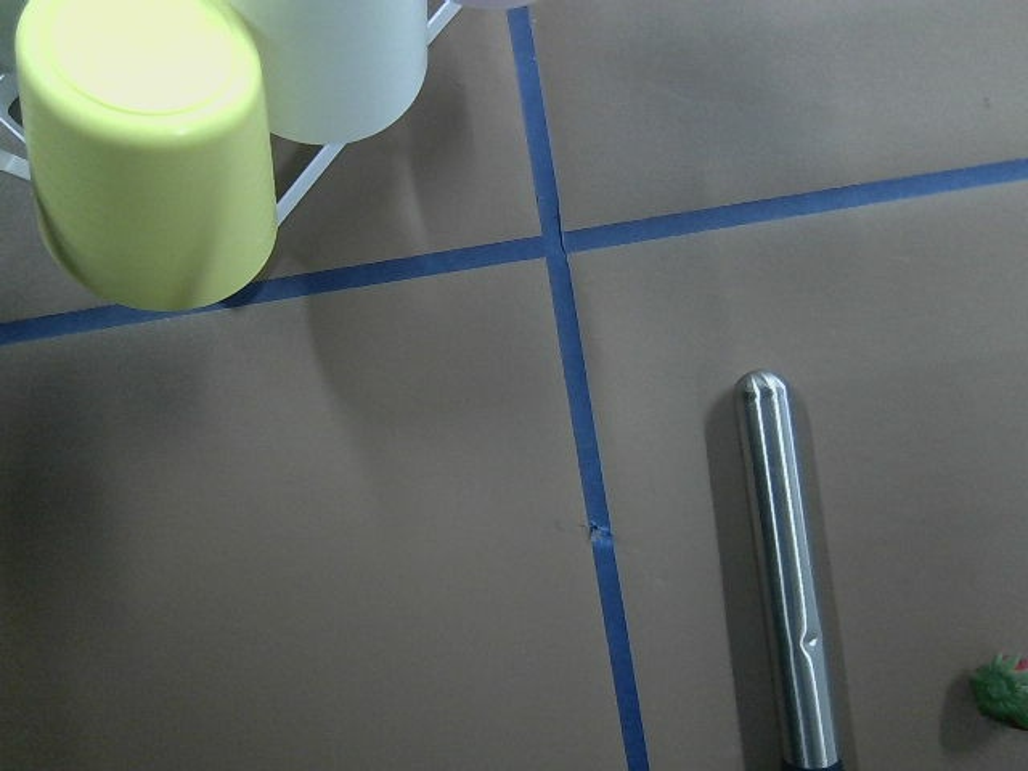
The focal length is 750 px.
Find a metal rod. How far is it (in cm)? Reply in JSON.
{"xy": [805, 715], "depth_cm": 32.4}
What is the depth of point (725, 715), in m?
0.34
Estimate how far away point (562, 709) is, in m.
0.34
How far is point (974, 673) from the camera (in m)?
0.34
